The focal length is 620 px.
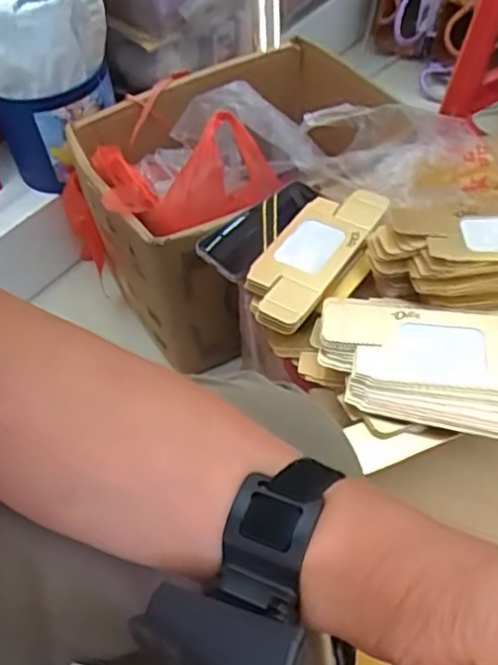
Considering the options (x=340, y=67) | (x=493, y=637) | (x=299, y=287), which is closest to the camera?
(x=493, y=637)

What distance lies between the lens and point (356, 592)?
24.6 centimetres

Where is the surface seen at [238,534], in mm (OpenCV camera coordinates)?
(-5, 85, 261)

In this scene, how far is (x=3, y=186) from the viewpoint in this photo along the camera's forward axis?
1.083 metres

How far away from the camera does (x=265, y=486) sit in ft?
0.884

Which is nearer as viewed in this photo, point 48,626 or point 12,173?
point 48,626

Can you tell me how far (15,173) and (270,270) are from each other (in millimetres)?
652

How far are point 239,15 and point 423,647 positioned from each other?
125.8 centimetres

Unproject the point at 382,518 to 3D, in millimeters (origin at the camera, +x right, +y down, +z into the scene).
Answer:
(54, 76, 255)

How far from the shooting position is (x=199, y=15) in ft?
3.751

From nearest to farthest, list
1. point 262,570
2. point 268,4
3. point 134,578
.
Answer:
1. point 262,570
2. point 134,578
3. point 268,4

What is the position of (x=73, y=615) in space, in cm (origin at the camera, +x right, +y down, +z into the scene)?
(-10.1, 16.4, 35.5)

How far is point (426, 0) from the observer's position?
1.348 metres

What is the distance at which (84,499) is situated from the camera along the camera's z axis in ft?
0.967

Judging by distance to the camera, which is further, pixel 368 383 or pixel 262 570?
pixel 368 383

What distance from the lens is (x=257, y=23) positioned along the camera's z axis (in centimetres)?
126.9

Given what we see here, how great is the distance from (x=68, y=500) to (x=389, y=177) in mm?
553

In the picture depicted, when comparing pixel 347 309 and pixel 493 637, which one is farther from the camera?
pixel 347 309

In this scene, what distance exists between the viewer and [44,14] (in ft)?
2.848

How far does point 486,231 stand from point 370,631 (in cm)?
46.2

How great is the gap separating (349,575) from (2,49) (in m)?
0.905

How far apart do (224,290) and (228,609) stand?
658mm

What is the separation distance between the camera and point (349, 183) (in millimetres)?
721
